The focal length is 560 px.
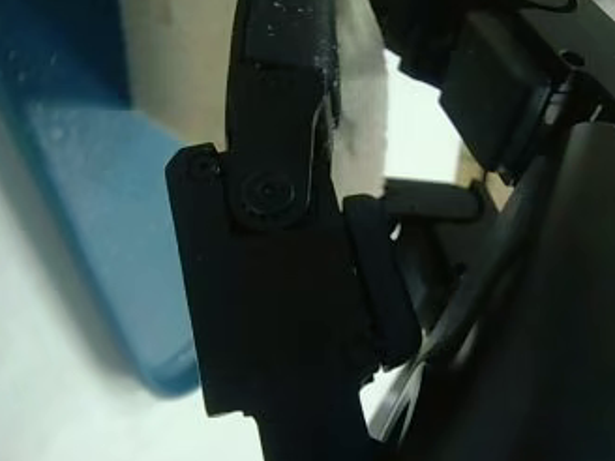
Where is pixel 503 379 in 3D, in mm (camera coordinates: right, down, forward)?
(20, 15, 55)

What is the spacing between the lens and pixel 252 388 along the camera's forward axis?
0.070m

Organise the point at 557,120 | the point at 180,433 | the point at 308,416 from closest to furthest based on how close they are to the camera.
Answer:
the point at 308,416
the point at 557,120
the point at 180,433

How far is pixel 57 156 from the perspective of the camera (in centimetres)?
18.5

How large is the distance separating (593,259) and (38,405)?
206 mm

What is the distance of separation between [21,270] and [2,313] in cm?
1.4

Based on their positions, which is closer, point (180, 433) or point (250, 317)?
point (250, 317)

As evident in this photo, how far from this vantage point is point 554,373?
0.052 metres

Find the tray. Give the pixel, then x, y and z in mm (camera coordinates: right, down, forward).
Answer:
(25, 36), at (-74, -51, 165)

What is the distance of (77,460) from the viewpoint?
0.235 m

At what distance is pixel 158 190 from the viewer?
22.5cm

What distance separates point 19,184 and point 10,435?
0.285 ft

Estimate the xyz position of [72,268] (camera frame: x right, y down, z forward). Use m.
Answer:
(-0.079, 0.013, 0.207)

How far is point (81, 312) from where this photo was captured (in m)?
0.216

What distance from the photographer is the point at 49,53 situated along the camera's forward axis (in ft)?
0.565

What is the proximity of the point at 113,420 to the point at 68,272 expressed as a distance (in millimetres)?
77

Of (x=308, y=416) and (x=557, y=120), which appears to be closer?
(x=308, y=416)

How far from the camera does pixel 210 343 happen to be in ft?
0.236
